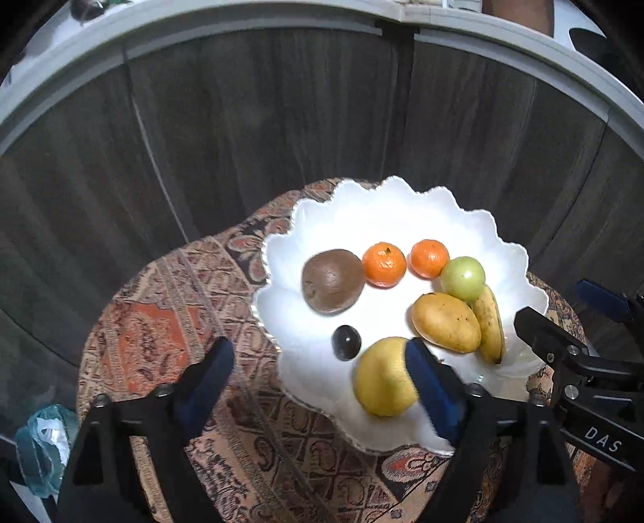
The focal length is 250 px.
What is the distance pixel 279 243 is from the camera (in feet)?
0.73

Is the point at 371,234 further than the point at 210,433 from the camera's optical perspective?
Yes

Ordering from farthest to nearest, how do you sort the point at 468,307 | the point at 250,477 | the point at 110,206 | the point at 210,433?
the point at 110,206 → the point at 468,307 → the point at 210,433 → the point at 250,477

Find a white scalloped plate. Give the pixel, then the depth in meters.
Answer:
(398, 209), 0.283 meters

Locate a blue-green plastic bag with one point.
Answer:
(44, 447)

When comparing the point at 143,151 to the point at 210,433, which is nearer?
the point at 210,433

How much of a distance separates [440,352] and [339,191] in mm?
200

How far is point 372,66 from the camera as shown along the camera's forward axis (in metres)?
0.32

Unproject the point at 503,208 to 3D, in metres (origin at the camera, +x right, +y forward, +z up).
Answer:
(0.313, 0.324, 0.109)

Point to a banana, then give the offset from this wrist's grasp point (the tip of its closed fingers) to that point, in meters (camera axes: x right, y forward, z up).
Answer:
[489, 324], offset (0.164, 0.063, -0.014)

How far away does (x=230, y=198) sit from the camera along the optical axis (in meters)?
0.36

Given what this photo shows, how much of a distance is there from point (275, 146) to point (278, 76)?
0.378ft

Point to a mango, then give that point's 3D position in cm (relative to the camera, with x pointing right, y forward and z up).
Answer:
[446,322], at (11.1, 19.3, -4.3)

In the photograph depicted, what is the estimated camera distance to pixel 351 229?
0.28 m

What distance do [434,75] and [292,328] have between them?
45.2 centimetres

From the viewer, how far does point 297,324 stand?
0.21 meters

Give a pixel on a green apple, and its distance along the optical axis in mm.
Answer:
(462, 278), 208 mm

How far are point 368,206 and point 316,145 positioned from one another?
0.620ft

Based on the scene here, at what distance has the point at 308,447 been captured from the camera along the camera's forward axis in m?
0.17

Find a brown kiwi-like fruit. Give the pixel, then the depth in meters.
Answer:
(333, 280), 0.204 meters

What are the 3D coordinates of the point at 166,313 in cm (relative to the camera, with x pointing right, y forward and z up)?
(-17.3, 24.1, -4.6)

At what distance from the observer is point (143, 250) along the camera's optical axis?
1.030 ft

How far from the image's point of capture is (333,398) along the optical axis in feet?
0.53
